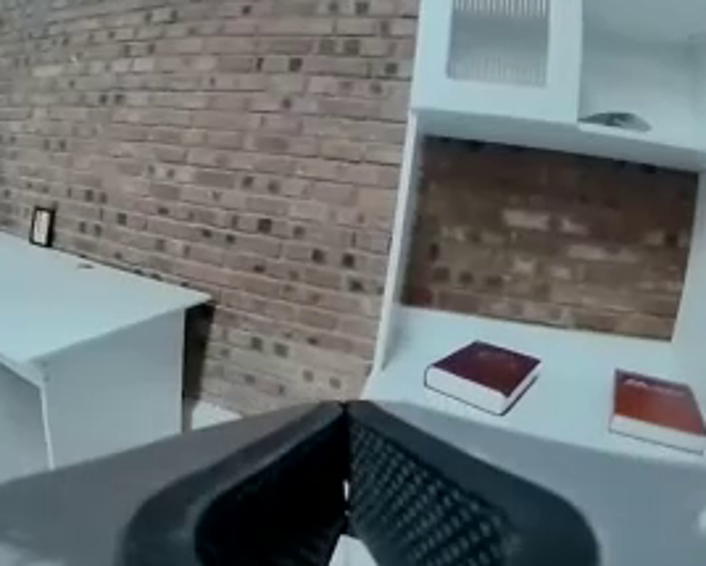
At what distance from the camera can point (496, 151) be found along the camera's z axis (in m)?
0.913

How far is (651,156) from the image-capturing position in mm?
700

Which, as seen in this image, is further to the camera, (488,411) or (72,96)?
(72,96)

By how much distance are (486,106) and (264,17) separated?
0.746 m

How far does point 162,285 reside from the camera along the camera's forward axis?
3.744 ft

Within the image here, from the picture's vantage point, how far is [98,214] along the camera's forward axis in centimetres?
119.4

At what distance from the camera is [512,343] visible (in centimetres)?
92.0

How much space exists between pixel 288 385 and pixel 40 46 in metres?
1.611

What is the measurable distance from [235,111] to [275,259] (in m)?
0.441

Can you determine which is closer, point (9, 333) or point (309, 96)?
point (9, 333)

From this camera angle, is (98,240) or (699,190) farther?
(98,240)

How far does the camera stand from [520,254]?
3.132 feet

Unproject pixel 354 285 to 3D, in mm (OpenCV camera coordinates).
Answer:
(4, 8, 1059)

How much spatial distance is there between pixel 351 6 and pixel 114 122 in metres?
0.865

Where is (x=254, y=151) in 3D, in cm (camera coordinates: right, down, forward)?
(-27.7, -36.3, 104.1)

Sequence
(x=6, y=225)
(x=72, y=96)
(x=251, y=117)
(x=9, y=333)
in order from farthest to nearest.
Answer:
(x=6, y=225), (x=72, y=96), (x=251, y=117), (x=9, y=333)

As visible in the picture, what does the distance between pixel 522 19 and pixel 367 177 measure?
1.744 ft

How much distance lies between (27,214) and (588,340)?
1.910 m

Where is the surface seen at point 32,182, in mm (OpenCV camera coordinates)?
(-1250, -339, 1244)

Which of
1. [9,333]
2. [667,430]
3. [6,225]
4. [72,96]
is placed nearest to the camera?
[667,430]

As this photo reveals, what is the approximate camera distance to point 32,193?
4.109 feet

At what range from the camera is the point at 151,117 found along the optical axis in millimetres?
1085

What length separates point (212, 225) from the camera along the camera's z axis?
111.1cm
